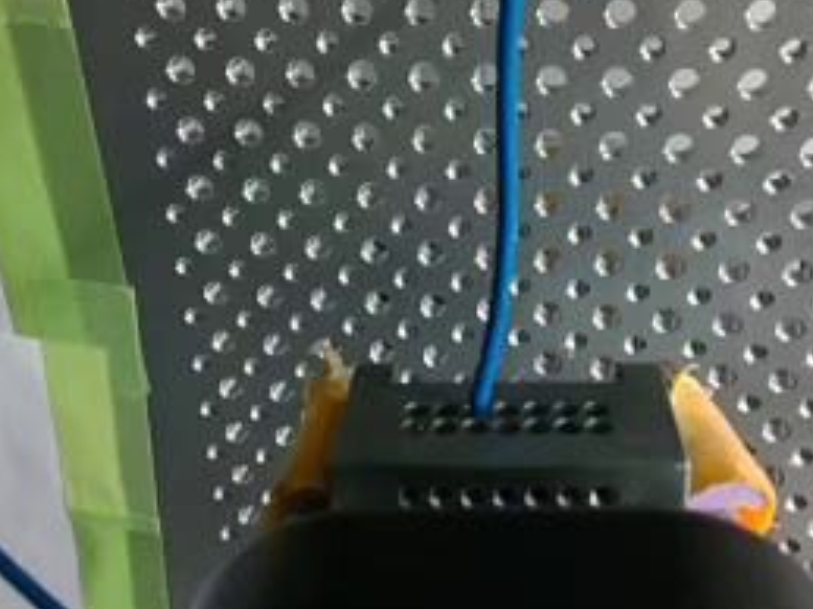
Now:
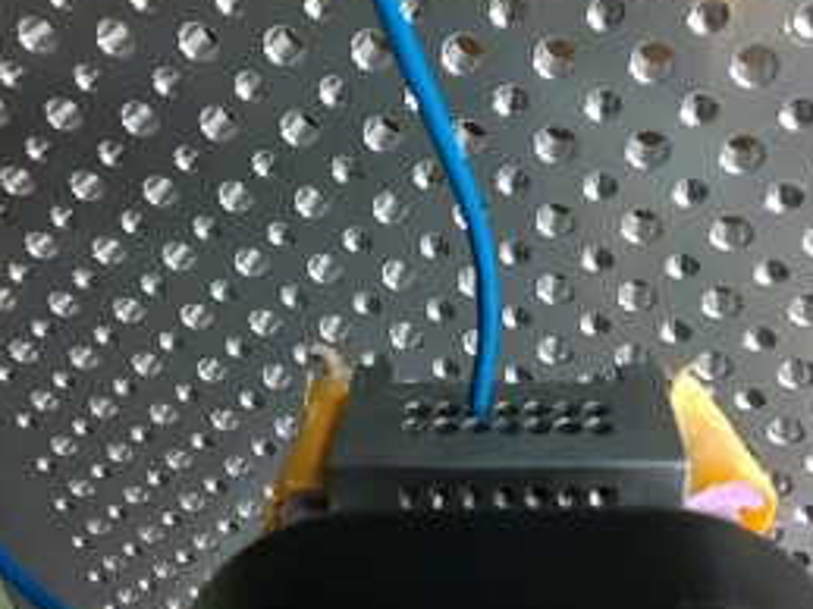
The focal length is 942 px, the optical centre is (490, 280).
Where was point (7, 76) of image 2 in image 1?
hidden
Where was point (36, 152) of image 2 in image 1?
hidden
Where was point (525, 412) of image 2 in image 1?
on the gripper
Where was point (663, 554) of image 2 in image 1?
on the gripper
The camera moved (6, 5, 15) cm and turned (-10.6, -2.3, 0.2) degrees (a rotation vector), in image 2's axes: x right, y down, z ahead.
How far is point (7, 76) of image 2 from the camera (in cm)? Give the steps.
Same point in image 1: hidden, so can't triangulate
Depth: about 22.9 cm
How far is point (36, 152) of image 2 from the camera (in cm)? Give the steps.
Same point in image 1: hidden, so can't triangulate
Depth: about 24.1 cm
